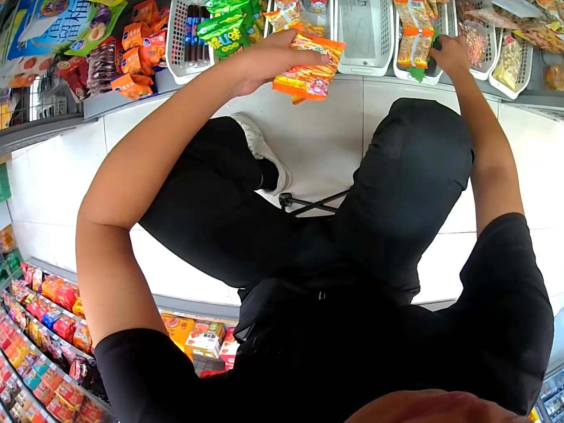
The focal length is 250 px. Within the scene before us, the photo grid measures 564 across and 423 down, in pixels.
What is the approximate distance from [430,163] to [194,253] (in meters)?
0.345

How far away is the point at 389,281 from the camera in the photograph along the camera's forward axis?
41.9 cm

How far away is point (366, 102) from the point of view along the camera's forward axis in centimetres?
64.8

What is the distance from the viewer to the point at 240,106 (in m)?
0.702

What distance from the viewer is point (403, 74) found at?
0.480m

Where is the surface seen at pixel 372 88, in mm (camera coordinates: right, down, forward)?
(251, -358, 628)

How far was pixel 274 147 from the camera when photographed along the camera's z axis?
780 mm

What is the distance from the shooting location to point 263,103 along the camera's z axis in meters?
0.703

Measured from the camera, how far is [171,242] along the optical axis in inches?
14.16

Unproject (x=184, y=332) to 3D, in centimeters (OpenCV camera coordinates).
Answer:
(-40.6, 47.3, 86.7)

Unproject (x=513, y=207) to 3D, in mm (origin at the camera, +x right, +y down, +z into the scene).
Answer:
(299, -6, 223)

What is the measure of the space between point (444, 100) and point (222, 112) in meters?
0.681

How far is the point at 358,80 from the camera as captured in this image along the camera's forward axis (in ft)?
2.058

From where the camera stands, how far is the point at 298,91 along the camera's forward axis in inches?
13.00
